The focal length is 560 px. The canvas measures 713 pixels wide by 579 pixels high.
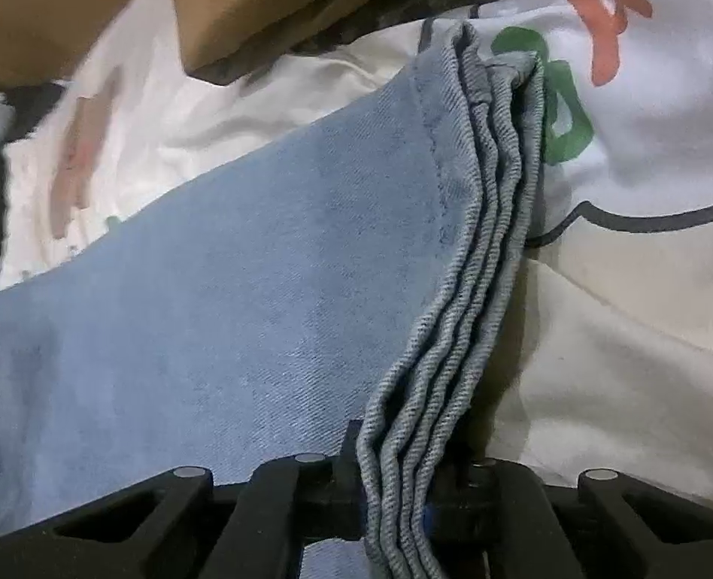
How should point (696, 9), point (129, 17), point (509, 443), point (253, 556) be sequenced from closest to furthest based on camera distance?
point (253, 556)
point (696, 9)
point (509, 443)
point (129, 17)

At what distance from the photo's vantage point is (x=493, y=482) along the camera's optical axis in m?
0.09

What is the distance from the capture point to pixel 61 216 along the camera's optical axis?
52.4cm

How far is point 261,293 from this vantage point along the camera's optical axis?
17.8 cm

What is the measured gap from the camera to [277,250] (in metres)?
0.18

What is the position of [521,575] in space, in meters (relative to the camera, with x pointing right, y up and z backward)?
(0.019, -0.034, -0.058)

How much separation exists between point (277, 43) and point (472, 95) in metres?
0.11

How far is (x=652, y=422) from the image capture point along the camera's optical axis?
0.10 metres

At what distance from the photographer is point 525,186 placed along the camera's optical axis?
11.8 cm

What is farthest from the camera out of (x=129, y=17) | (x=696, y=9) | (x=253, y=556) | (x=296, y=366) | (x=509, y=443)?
(x=129, y=17)

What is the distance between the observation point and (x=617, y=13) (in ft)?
0.37

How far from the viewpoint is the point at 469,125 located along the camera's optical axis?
119mm

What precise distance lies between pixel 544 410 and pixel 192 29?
199 mm

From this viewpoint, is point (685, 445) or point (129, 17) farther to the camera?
point (129, 17)

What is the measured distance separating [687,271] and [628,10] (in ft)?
0.21

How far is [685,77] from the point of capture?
0.10 metres

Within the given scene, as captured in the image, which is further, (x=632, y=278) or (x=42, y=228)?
(x=42, y=228)

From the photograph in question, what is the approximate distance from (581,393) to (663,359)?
0.071 feet

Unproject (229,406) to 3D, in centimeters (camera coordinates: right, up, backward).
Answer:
(-4.3, -3.9, -18.0)

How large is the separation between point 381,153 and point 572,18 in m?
0.06

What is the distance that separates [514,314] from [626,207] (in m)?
0.04

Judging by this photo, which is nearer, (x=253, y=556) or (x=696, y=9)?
(x=253, y=556)

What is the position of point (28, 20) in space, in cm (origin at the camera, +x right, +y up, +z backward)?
(-54.8, 44.0, -72.0)
